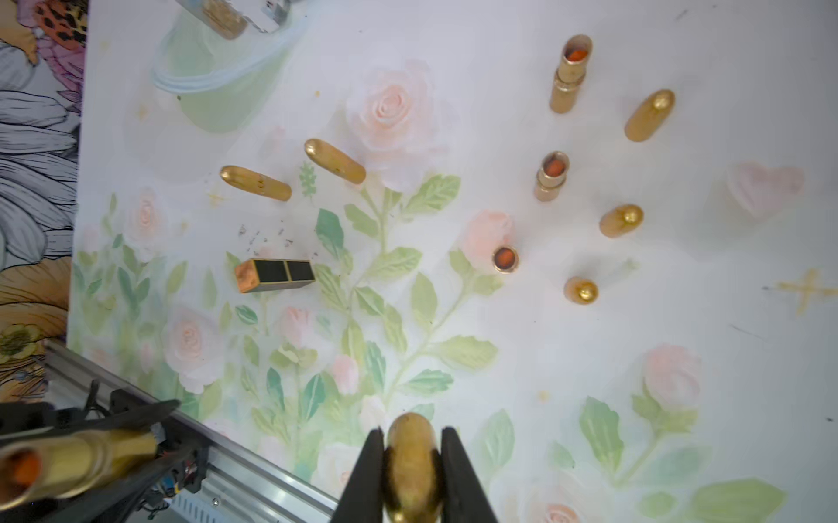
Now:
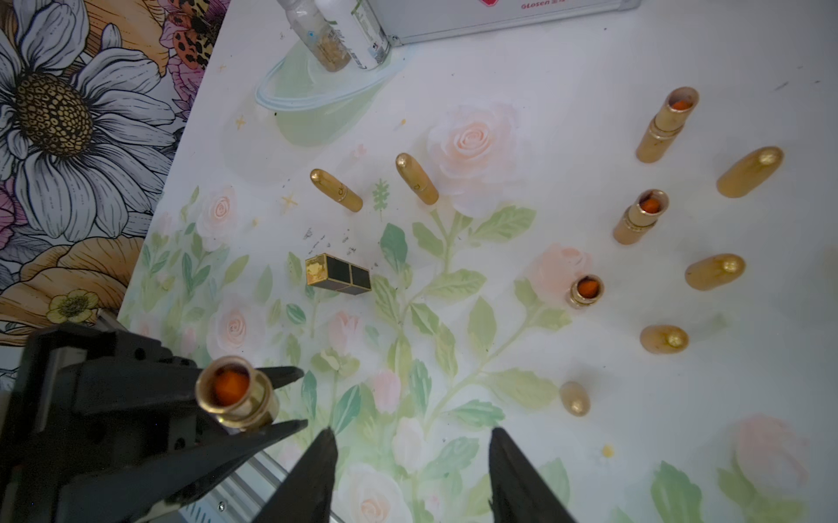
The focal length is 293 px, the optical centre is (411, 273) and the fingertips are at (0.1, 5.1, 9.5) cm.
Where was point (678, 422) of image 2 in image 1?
[598, 361]
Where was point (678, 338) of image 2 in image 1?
[588, 292]
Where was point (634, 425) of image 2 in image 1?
[563, 368]
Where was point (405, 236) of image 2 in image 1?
[339, 221]
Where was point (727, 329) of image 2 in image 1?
[637, 272]
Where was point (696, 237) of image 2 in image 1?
[607, 186]
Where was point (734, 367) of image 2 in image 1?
[643, 305]
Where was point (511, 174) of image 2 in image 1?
[433, 140]
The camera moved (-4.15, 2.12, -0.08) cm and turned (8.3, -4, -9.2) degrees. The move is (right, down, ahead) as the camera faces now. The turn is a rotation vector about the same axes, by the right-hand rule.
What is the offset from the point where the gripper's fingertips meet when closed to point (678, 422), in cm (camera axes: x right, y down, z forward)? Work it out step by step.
In image 1: (598, 361)
Lens distortion: small
With the camera's turn undone = (598, 361) rotated by (-8.3, 4, 9.2) degrees = (620, 450)
Shift in x = 620 - 678 = -58 px
Pixels from centre = 620 - 411 = 209 px
Depth = (focal length * move right - pixels from centre * move ahead) / shift = (293 * (-4.15) - 209 * (-0.08)) / (-58) = (-1215.95 - (-16.72)) / (-58) = -1199.23 / (-58) = 20.7 cm
Right of the camera: about 18.9 cm
Down from the camera: about 9.8 cm
Offset = (right, down, depth) - fingertips = (18.9, 9.8, 20.7) - (0.1, 5.1, 9.5) = (18.8, 4.7, 11.2) cm
Between the fingers? no
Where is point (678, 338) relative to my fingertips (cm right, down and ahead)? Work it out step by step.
In image 1: (588, 292)
Lens distortion: small
With the camera's turn undone = (588, 292) rotated by (-8.3, 4, 9.2) degrees = (613, 369)
Shift in x = 613 - 678 = -65 px
Pixels from centre = 613 - 411 = 202 px
Depth = (focal length * move right - pixels from centre * move ahead) / shift = (293 * (-4.15) - 202 * (-0.08)) / (-65) = (-1215.95 - (-16.16)) / (-65) = -1199.79 / (-65) = 18.5 cm
Right of the camera: about 16.9 cm
Down from the camera: about 3.8 cm
Offset = (right, down, depth) - fingertips = (16.9, 3.8, 18.5) - (0.1, 5.1, 9.5) = (16.8, -1.3, 9.0) cm
Between the fingers? no
